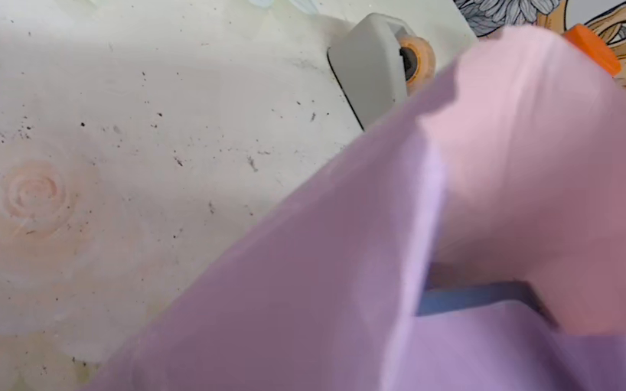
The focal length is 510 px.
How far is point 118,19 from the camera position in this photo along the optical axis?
307 millimetres

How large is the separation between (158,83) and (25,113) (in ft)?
0.30

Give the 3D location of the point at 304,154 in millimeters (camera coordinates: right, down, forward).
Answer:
(-9, -28, 365)

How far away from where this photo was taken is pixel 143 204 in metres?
0.26

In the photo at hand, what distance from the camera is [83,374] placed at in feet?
0.66

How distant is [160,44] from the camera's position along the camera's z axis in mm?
322

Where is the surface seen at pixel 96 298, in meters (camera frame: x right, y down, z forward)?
(-0.096, 0.043, 0.219)

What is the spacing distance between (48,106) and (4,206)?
6.1 cm

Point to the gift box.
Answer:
(465,297)

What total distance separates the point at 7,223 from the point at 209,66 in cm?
18.0

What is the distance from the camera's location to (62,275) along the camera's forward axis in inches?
8.34

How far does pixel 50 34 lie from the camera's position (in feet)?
0.87

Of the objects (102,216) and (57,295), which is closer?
(57,295)

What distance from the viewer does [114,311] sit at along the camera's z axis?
0.22m

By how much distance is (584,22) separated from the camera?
69.3 cm

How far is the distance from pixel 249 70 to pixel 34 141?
17.7cm
